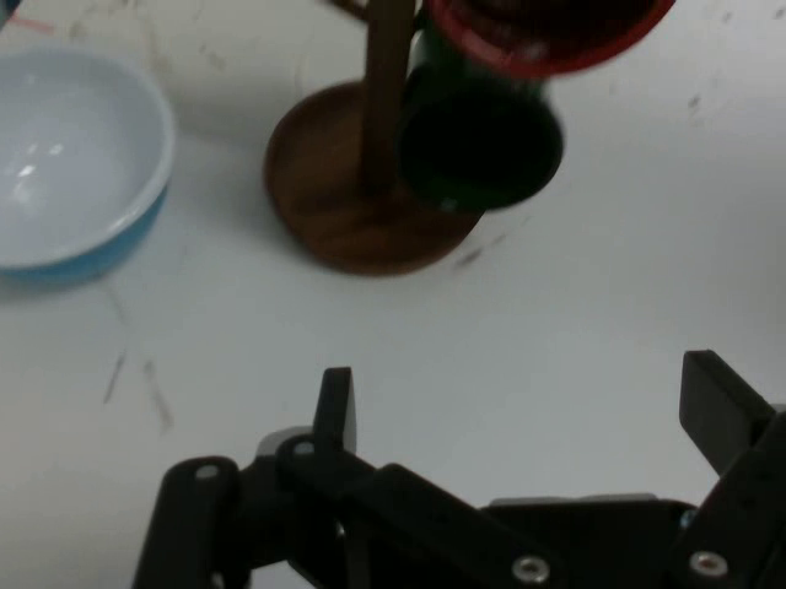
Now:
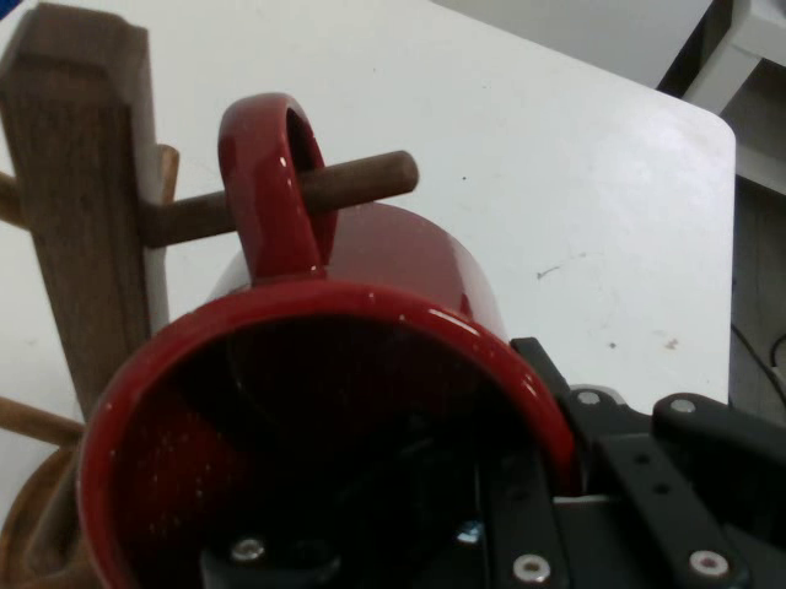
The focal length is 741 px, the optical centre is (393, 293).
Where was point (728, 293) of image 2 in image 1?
out of view
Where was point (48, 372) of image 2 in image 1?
[270, 68]
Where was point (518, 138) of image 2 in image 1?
out of view
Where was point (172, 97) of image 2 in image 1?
out of view
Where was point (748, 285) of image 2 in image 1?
out of view
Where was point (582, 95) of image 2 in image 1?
out of view
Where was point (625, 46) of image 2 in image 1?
out of view
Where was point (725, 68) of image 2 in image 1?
out of view
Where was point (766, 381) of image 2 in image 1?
out of view
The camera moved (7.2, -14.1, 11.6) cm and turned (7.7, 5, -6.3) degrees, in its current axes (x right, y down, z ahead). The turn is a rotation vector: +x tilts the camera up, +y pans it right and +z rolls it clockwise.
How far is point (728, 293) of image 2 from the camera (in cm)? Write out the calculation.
In image 1: out of view, so can't triangulate
Estimated depth ≈ 57.0 cm
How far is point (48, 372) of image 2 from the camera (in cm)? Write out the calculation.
In image 1: (270, 68)
Lens distortion: small
Corrected for the turn = (270, 68) rotated by (-7.7, -5, 6.3) degrees = (227, 155)
Disparity in y = 155 − 372 = -217 px
Pixels from centre = 155 − 293 = -138 px
Depth = (focal length × move down − pixels from centre × move ahead) / disparity = (741 × (-14.1) − (-138) × 11.6) / (-217) = (-10448.1 − (-1600.8)) / (-217) = -8847.3 / (-217) = 40.8 cm
